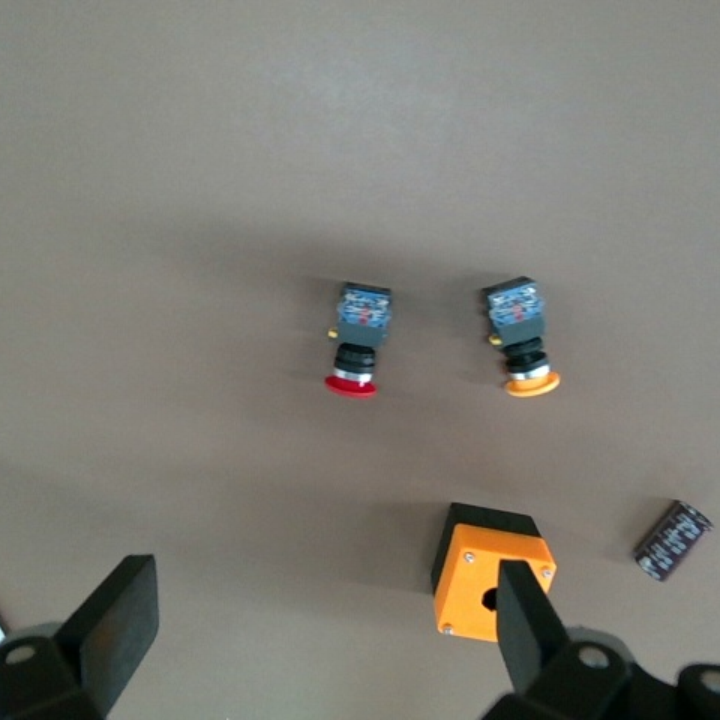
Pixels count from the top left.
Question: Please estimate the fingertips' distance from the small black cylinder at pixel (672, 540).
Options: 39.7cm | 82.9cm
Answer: 39.7cm

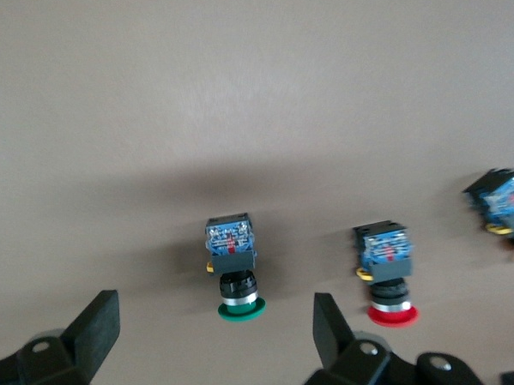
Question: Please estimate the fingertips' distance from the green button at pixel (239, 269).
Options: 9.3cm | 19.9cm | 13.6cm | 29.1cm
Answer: 9.3cm

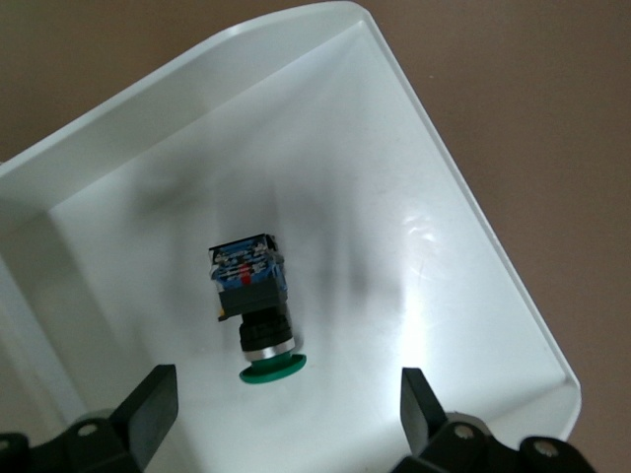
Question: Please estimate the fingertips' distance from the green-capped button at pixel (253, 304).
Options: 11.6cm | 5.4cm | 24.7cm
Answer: 5.4cm

